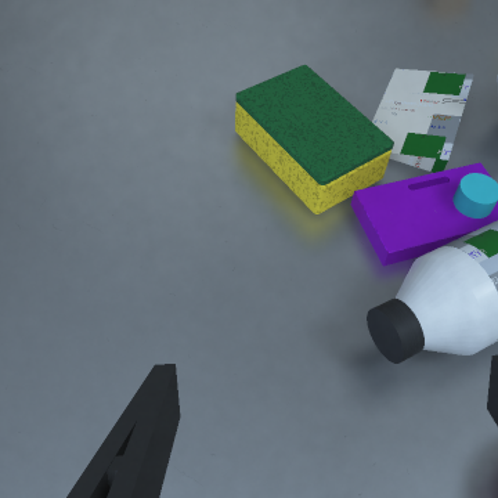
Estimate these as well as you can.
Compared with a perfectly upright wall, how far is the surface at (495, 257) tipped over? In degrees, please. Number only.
88
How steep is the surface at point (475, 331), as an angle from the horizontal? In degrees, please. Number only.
65
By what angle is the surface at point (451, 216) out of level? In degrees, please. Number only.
1
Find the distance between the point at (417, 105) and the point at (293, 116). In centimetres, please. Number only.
11.1
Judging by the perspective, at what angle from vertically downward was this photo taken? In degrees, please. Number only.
35
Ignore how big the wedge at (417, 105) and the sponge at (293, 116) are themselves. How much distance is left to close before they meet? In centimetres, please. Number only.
0.5
